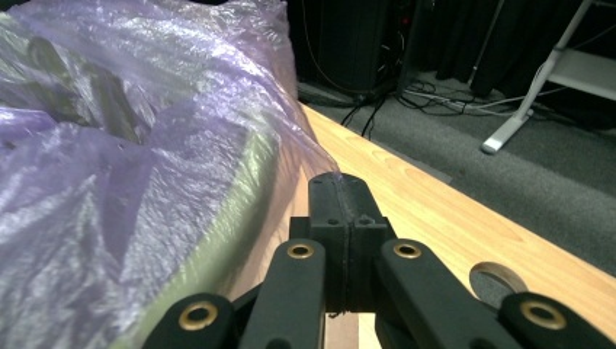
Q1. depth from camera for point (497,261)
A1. It's about 0.294 metres away.

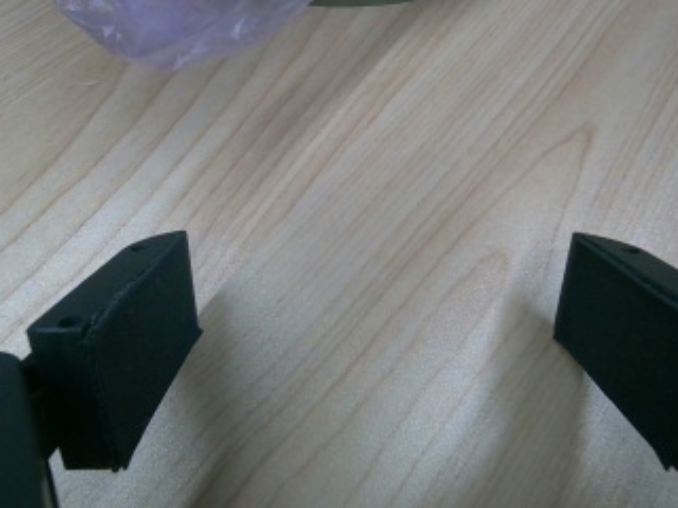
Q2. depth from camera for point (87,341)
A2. It's about 0.060 metres away.

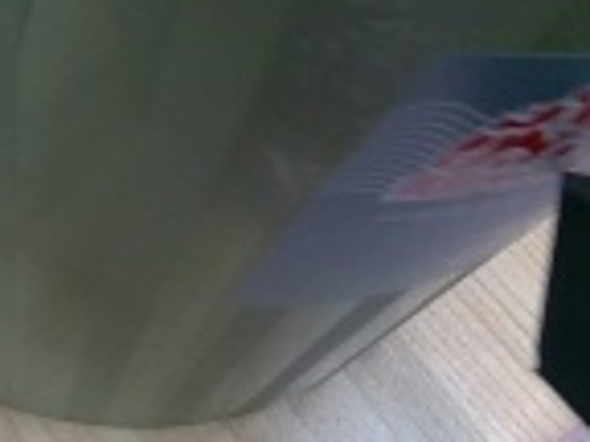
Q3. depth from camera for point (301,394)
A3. It's about 0.188 metres away.

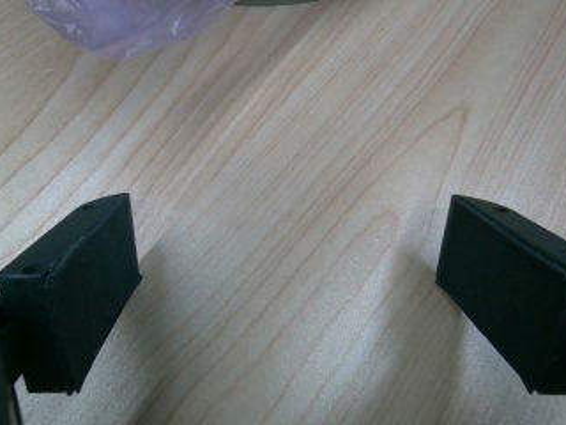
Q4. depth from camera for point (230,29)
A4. It's about 0.141 metres away.

